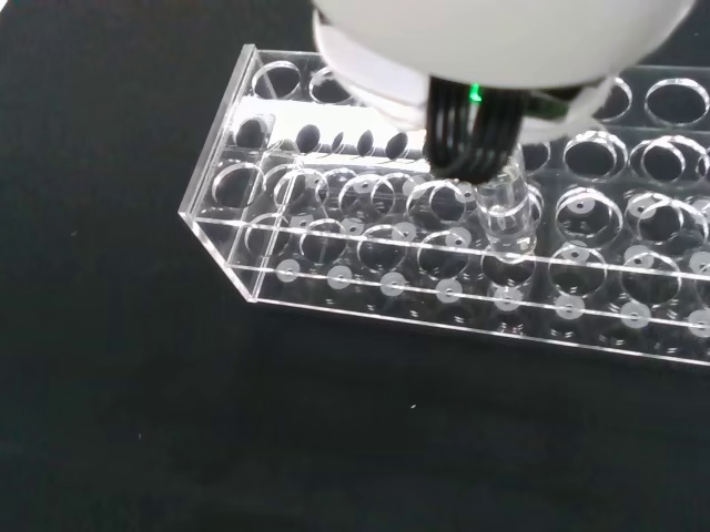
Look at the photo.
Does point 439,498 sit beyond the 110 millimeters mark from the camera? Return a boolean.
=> true
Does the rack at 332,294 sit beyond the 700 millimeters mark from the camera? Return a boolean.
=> false
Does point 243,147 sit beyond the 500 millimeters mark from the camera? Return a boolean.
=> false
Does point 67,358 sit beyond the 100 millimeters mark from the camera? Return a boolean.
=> true
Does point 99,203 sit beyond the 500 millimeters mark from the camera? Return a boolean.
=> false
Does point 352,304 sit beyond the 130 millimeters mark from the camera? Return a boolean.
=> true
